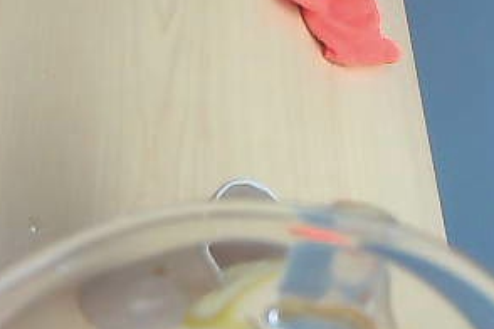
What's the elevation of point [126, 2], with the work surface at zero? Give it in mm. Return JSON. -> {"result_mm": 0}
